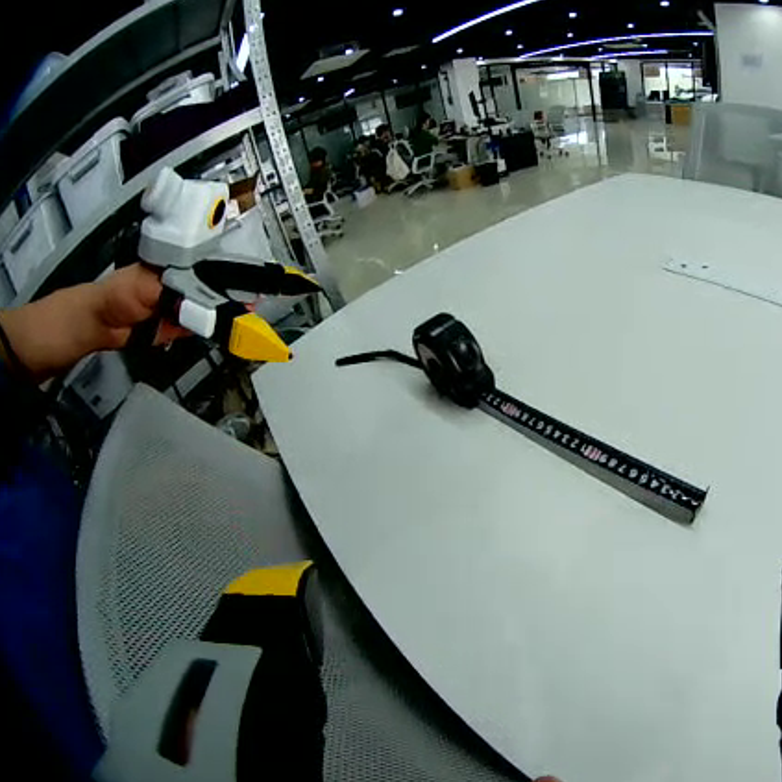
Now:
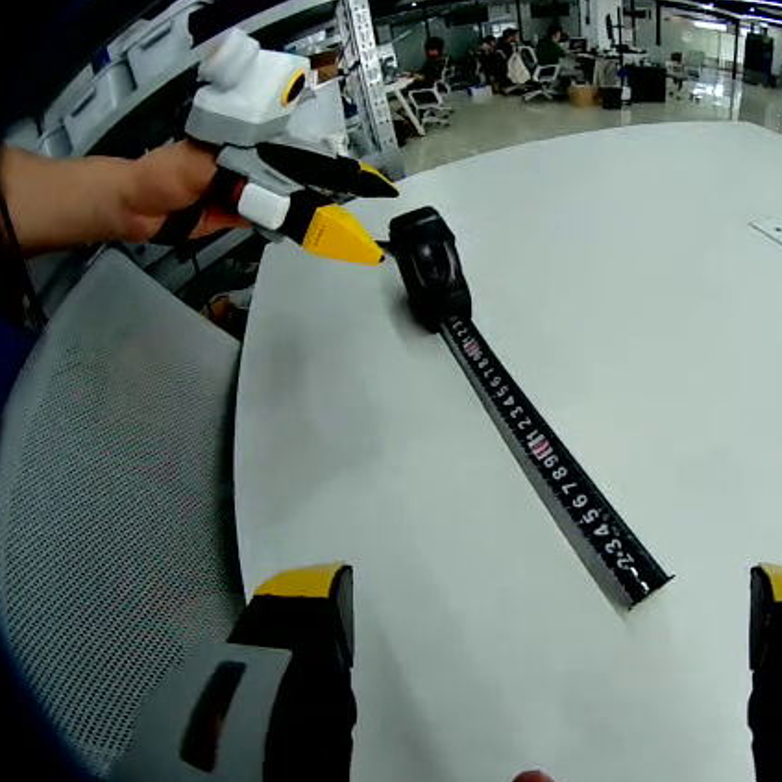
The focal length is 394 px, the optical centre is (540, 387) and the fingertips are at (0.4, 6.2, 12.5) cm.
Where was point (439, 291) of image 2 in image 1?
[471, 375]
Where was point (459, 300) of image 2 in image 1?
[485, 379]
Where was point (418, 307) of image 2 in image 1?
[455, 391]
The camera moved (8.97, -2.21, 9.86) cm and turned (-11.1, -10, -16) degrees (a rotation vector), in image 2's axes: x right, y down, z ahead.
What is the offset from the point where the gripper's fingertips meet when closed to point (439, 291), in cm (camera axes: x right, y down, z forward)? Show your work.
In image 1: (471, 375)
Lens distortion: small
Without the rotation = (471, 375) rotated by (11.1, 10, 16) degrees = (556, 289)
Disparity in x = 556 − 439 = 117 px
Pixels from centre = 556 − 540 = 16 px
Depth = (focal length × move right − pixels from centre × move ahead) / disparity = (394 × 8.97 − 16 × 9.86) / 117 = (3534.18 − 157.76) / 117 = 3376.42 / 117 = 28.9 cm
Right of the camera ≈ -7.8 cm
Down from the camera ≈ -7.3 cm
Offset = (right, down, depth) − fingertips = (-7.8, -7.3, 28.9) − (0.4, 6.2, 12.5) = (-8.2, -13.5, 16.4) cm
Between the fingers? no
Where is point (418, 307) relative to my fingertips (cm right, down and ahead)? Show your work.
In image 1: (455, 391)
Lens distortion: small
Without the rotation = (455, 391) rotated by (11.1, 10, 16) degrees = (536, 301)
Disparity in x = 536 − 418 = 118 px
Pixels from centre = 536 − 540 = -4 px
Depth = (focal length × move right − pixels from centre × move ahead) / disparity = (394 × 8.97 − (-4) × 9.86) / 118 = (3534.18 − (-39.44)) / 118 = 3573.62 / 118 = 30.3 cm
Right of the camera ≈ -9.9 cm
Down from the camera ≈ -6.4 cm
Offset = (right, down, depth) − fingertips = (-9.9, -6.4, 30.3) − (0.4, 6.2, 12.5) = (-10.3, -12.6, 17.8) cm
Between the fingers? no
